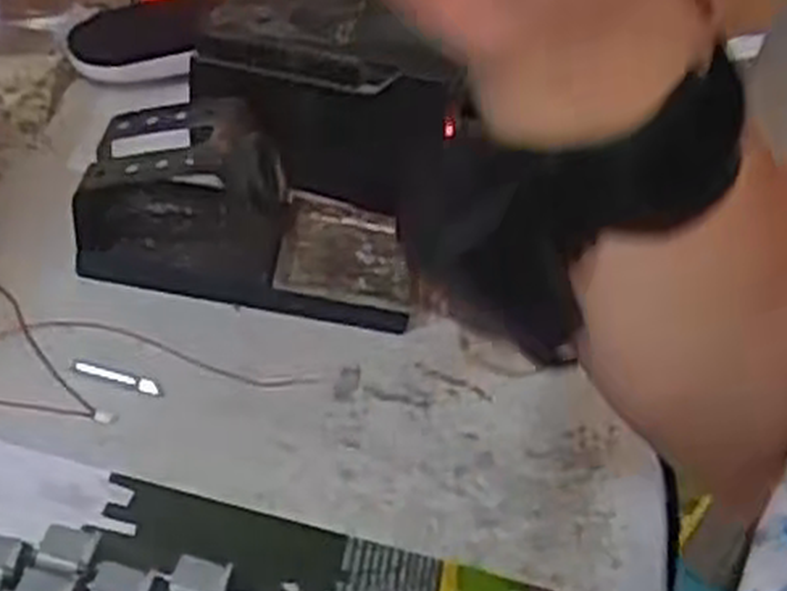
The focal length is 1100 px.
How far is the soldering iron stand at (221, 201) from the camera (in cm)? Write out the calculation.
Endpoints: (70, 214), (408, 275)
Physical size ≈ 16.5 cm
Apparent size = sqrt((408 - 70)^2 + (275 - 214)^2) = 343 px
Distance from the camera = focal length * physical size / apparent size = 1100 * 16.5 / 343 = 52.9 cm
